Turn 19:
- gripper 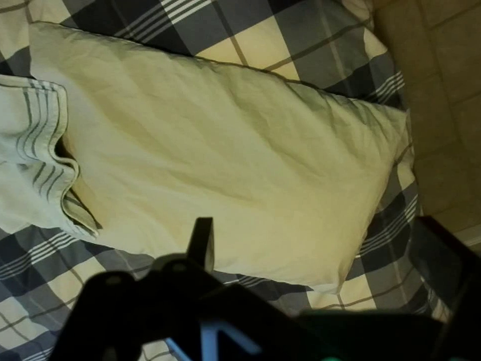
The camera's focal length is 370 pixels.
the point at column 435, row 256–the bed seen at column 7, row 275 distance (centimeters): 106.3
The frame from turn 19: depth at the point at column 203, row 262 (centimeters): 12.6
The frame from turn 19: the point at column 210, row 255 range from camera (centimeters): 13.8
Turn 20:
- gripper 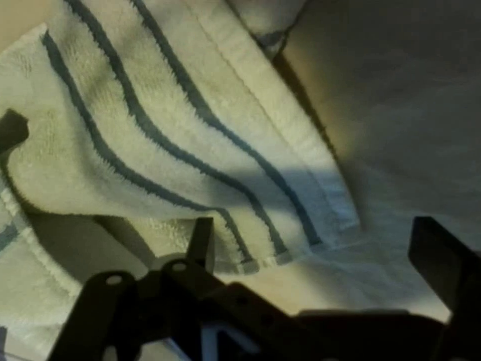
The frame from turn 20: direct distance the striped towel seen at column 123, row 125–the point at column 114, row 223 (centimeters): 7.7
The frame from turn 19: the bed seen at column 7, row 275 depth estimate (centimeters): 94.0
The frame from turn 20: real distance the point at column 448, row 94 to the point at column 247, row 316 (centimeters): 13.2
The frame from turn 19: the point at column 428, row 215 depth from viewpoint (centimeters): 167.1
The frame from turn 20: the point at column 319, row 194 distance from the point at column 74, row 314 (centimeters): 12.7
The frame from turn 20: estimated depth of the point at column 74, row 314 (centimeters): 9.3
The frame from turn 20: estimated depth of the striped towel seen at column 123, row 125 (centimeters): 17.7
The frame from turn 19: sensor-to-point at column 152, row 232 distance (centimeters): 74.4
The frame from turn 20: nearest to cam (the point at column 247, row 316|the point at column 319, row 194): point at column 247, row 316
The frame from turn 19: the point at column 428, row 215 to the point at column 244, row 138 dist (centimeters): 134.7
